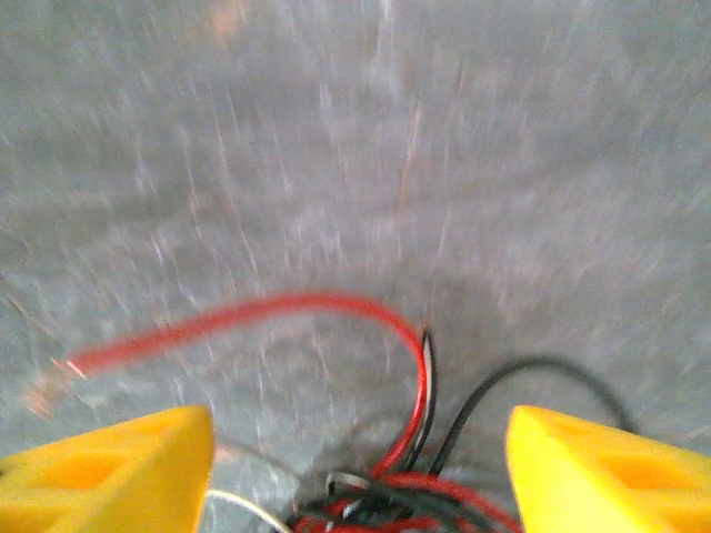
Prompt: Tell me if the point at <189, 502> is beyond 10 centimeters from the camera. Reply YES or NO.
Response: NO.

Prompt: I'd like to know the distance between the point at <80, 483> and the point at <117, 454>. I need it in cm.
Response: About 0.8 centimeters.

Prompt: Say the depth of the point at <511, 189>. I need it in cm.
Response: Estimated at 14.9 centimeters.

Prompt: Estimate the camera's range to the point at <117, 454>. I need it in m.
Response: I'd estimate 0.069 meters.

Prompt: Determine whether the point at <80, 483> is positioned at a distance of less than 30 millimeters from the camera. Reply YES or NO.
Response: NO.

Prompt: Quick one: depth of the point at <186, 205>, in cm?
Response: It's 16.8 centimeters away.

